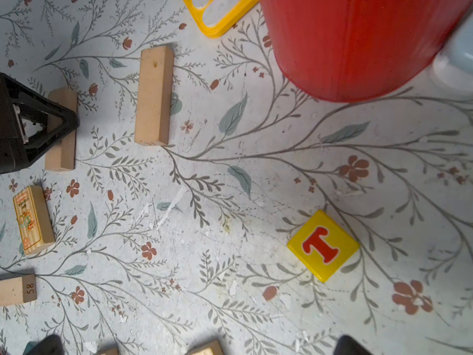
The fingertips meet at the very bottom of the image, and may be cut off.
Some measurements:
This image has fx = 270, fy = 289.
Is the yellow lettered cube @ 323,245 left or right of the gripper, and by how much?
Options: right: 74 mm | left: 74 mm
right: 74 mm
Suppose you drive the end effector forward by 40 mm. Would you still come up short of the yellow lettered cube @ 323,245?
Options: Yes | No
Yes
